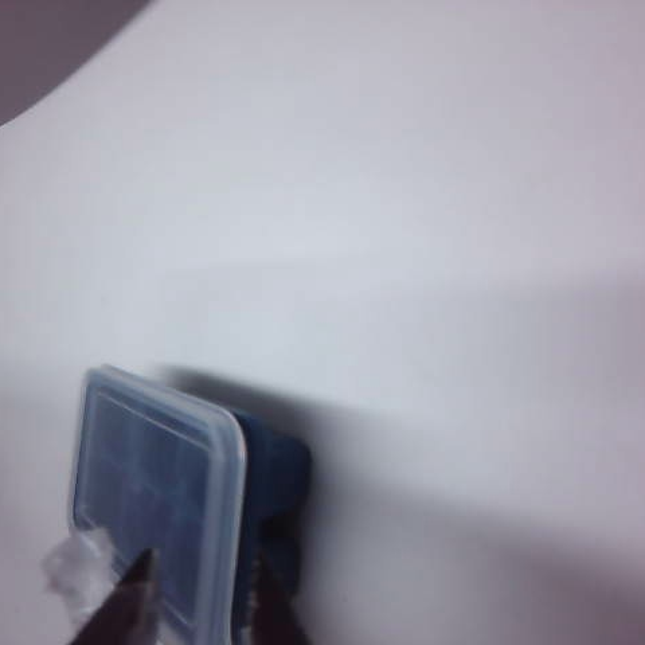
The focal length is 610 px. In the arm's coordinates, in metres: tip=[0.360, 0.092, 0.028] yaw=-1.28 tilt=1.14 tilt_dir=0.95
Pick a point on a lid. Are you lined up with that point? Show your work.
Lid: at (151, 499)
Going straight down, the gripper lands at: (497, 539)
Offset right in the image ≈ -0.105 m
Offset up in the image ≈ 0.004 m
Image right, in the arm's axes = (cos(yaw), sin(yaw)) = (cos(-1.28), sin(-1.28)) = (0.287, -0.958)
Image up, in the arm's axes = (-sin(yaw), cos(yaw)) = (0.958, 0.287)
Move = offset right * image right + offset up * image up = -0.105 * (0.287, -0.958) + 0.004 * (0.958, 0.287) = (-0.026, 0.102) m
Goal = tip + move = (0.360, 0.092) + (-0.026, 0.102) = (0.334, 0.194) m
Distance to move = sqrt((-0.026)^2 + 0.102^2) = 0.105 m
Lined up (within 0.02 m)? 0.105 >= 0.02, so no
